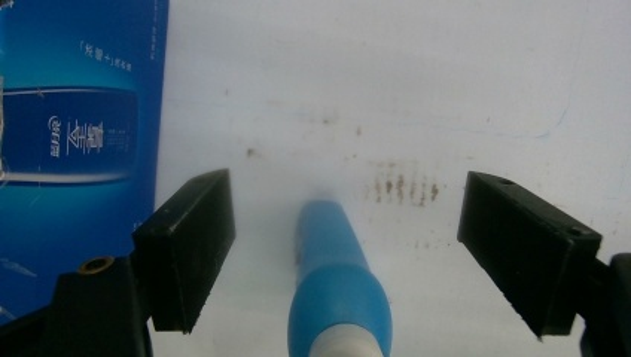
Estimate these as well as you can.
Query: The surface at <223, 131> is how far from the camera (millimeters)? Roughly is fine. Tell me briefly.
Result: Looks like 296 mm.
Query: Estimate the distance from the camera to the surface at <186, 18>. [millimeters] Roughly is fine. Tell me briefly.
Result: The surface at <186, 18> sits about 281 mm away.
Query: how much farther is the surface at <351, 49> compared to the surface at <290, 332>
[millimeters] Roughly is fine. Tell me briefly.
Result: The surface at <351, 49> is 134 mm farther back.
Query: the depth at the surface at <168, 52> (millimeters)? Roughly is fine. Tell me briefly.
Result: It's 284 mm away.
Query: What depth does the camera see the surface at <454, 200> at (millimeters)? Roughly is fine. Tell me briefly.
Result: It's 315 mm away.
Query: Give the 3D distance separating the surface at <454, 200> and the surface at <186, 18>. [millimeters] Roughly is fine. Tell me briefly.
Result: Around 299 mm, point to point.
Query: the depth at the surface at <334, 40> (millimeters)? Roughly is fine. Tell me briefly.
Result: That's 289 mm.
